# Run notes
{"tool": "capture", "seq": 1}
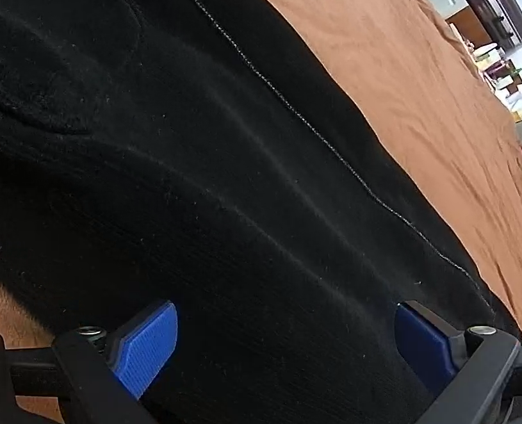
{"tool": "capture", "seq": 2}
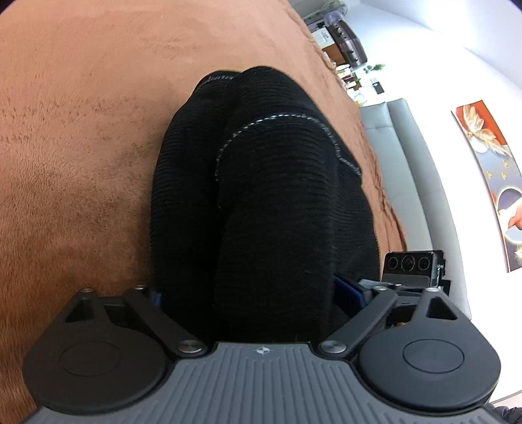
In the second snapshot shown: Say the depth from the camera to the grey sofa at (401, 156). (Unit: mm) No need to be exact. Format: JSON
{"estimate_mm": 1451}
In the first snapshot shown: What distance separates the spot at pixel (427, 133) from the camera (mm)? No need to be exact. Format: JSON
{"estimate_mm": 659}
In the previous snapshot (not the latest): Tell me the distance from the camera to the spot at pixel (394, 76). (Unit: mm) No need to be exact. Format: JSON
{"estimate_mm": 666}
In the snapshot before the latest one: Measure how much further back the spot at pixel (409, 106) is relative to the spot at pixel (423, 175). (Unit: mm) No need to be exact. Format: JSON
{"estimate_mm": 86}
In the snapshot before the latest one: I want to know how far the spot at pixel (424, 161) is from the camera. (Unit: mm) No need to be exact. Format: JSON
{"estimate_mm": 592}
